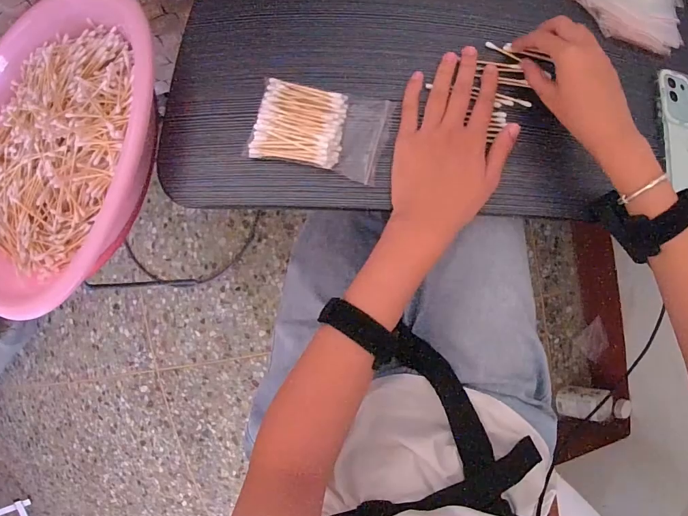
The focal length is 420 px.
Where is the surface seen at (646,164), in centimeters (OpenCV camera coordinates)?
(22.2, -7.4, 24.8)

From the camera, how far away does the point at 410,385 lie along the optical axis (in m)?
0.389

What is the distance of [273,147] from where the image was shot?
0.332 meters

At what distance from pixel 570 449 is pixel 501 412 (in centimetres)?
44.2

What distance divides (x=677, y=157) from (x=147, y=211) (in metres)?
0.951

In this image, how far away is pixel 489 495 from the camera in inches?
12.18

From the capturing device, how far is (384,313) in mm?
307

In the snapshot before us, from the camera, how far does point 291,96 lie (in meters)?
0.331

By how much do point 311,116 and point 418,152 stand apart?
9.2cm

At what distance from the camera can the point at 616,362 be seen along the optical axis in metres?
0.668

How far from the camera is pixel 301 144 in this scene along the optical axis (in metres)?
0.328

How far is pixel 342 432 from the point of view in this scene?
30.0 cm

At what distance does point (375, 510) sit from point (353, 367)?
5.85 inches

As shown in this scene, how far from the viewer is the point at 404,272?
1.007 feet

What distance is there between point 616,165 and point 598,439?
0.636 m

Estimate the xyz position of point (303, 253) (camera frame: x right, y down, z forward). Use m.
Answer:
(-0.053, -0.005, 0.538)

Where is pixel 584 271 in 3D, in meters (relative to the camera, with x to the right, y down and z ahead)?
(0.501, 0.028, 0.773)

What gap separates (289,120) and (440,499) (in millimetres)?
345
